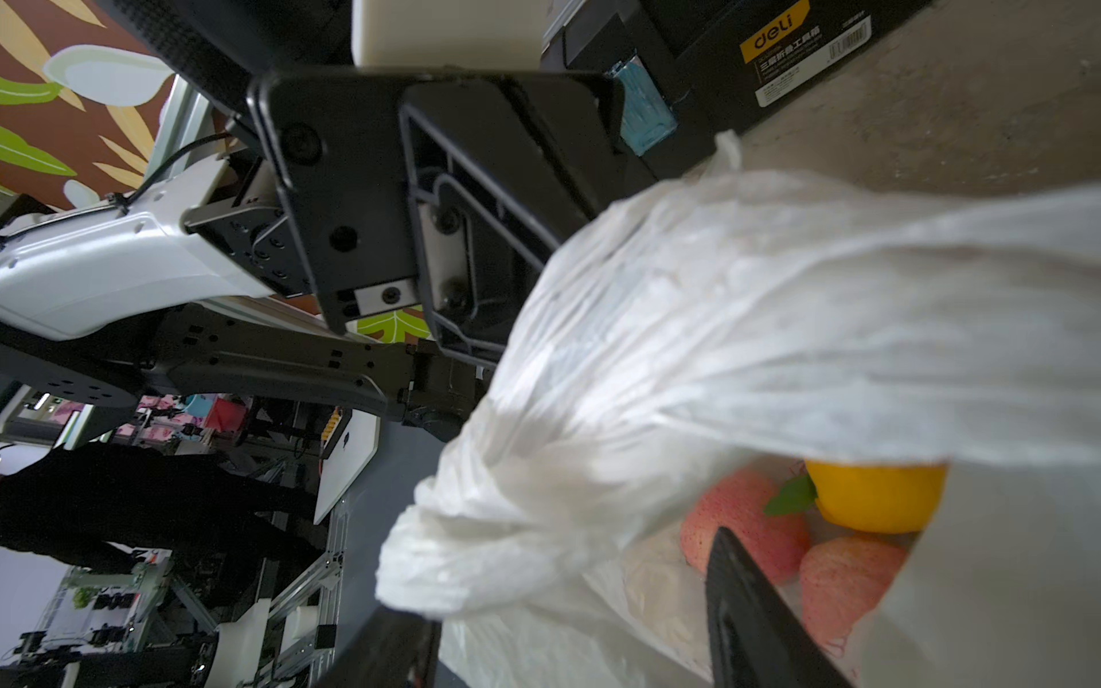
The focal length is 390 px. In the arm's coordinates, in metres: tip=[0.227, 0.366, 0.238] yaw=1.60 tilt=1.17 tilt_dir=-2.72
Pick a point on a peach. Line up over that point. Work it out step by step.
Peach: pixel (850, 567)
Where the gripper would land: (550, 563)
Gap right in the image ≈ 0.036 m
Gap up in the image ≈ 0.006 m
Image right, in the arm's axes = (cos(yaw), sin(yaw)) = (cos(1.60), sin(1.60)) = (-0.029, 1.000)
Image up, in the arm's axes = (-sin(yaw), cos(yaw)) = (-1.000, -0.029)
Move = gap right × image right + gap up × image up = 0.036 × (-0.029, 1.000) + 0.006 × (-1.000, -0.029) = (-0.007, 0.036) m
Goal = tip + move = (0.227, 0.366) + (-0.007, 0.036) = (0.220, 0.402) m
Length of the move = √((-0.007)² + 0.036²) = 0.037 m
Lined up before the move (within 0.02 m)? 0.037 ≥ 0.02, so no
